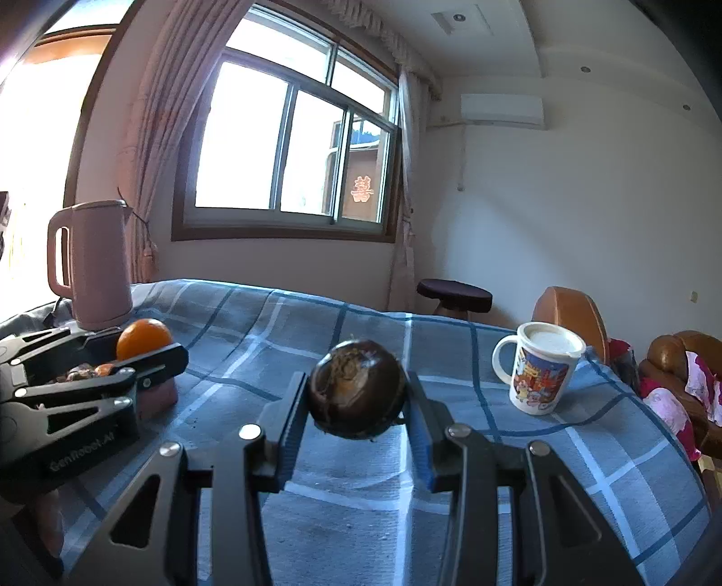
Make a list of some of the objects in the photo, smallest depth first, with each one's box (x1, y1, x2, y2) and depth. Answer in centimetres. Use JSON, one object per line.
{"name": "orange fruit", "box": [116, 319, 173, 361], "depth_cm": 12.4}
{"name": "white printed mug", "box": [492, 322, 586, 415], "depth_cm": 24.8}
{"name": "brown leather chair", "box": [532, 287, 609, 365], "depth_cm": 96.5}
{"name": "white air conditioner", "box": [461, 94, 545, 129], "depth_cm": 153.4}
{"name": "dark round stool", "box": [417, 279, 492, 320], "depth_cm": 194.5}

